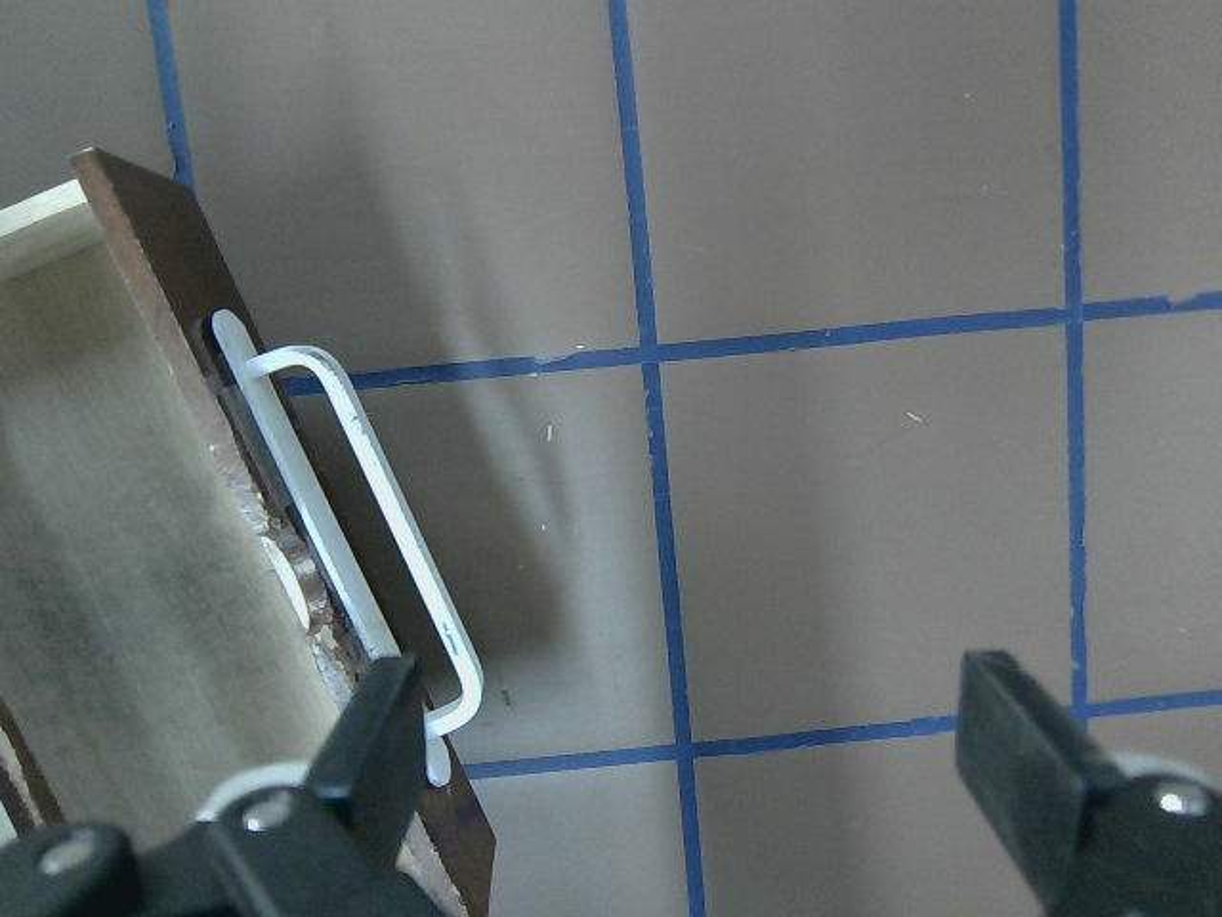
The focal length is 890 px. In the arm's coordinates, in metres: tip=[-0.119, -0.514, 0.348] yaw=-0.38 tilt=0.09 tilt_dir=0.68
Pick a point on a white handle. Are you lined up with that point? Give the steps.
White handle: pixel (252, 367)
Going straight down, the gripper lands at: (634, 446)
Error right in the image ~ -0.145 m
Error up in the image ~ 0.050 m
Image right, in the arm's axes = (cos(yaw), sin(yaw)) = (cos(-0.38), sin(-0.38)) = (0.929, -0.371)
Image up, in the arm's axes = (-sin(yaw), cos(yaw)) = (0.371, 0.929)
Move = error right * image right + error up * image up = -0.145 * (0.929, -0.371) + 0.050 * (0.371, 0.929) = (-0.116, 0.100) m
Target = tip + move = (-0.119, -0.514) + (-0.116, 0.100) = (-0.235, -0.414) m
Length of the move = sqrt((-0.116)**2 + 0.100**2) = 0.153 m
Lined up (within 0.02 m)? 0.153 >= 0.02, so no
